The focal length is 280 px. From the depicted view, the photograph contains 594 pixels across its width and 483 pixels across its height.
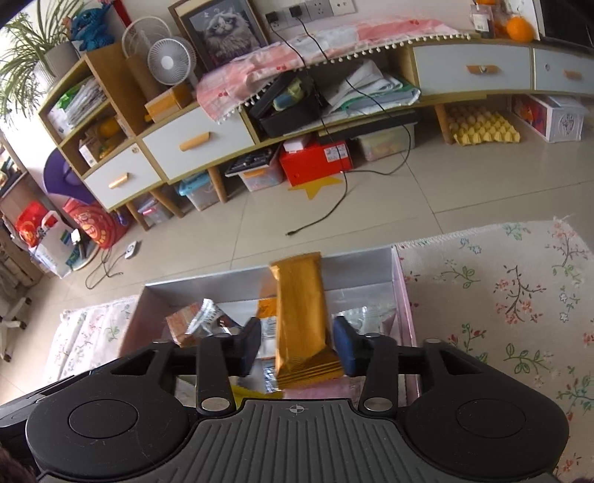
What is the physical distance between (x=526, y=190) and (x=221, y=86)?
38.16 inches

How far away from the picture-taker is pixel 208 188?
40.20 inches

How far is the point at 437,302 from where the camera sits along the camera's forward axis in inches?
7.90

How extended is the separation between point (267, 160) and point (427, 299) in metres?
0.797

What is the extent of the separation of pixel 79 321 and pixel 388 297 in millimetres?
459

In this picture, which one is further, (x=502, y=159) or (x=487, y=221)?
(x=502, y=159)

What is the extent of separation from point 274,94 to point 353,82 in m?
0.241

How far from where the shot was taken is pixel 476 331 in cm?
17.3

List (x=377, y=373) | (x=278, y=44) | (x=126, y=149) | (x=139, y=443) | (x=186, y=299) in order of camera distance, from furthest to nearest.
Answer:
(x=126, y=149)
(x=278, y=44)
(x=186, y=299)
(x=377, y=373)
(x=139, y=443)

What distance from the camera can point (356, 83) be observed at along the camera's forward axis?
700 mm

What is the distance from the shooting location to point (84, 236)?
1.264 m

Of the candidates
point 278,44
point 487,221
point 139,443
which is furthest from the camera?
point 278,44

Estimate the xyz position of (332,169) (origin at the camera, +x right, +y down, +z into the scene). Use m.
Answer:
(0.117, -0.293, 0.907)

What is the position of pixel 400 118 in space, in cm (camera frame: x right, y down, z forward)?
(32.3, -43.5, 75.7)

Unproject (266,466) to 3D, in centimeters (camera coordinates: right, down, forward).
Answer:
(-0.6, 3.8, 3.9)

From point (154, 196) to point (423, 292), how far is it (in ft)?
3.611

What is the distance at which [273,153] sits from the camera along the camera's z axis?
890 mm

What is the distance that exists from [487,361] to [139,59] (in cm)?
117.2

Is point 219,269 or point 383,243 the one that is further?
point 219,269

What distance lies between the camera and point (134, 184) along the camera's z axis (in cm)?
93.4

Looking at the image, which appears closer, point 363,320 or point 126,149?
point 363,320

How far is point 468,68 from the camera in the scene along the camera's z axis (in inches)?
22.95

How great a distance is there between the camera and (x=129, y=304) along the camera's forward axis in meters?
0.319
